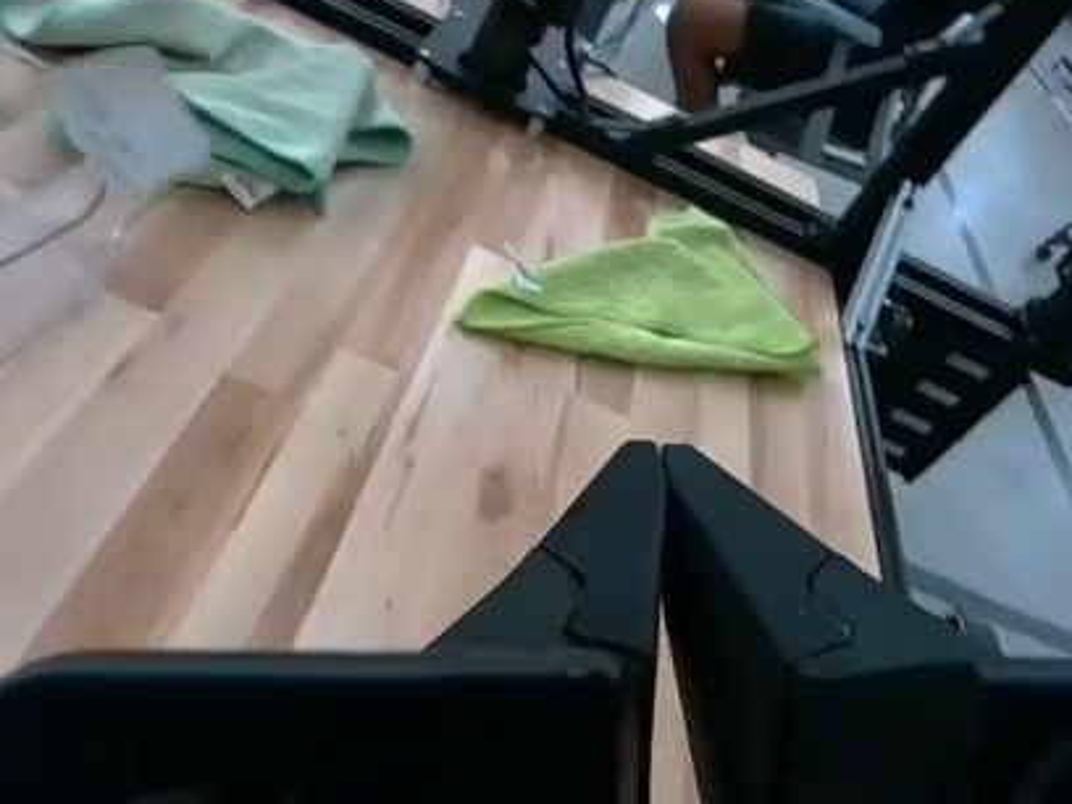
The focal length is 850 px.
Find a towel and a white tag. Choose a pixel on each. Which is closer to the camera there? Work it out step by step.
Towel: at (660, 300), depth: about 61.3 cm
White tag: at (124, 116), depth: about 48.6 cm
Compare the depths: 48.6 < 61.3
Answer: white tag
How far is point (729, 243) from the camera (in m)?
0.700
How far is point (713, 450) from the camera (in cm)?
55.3
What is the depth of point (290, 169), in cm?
52.4
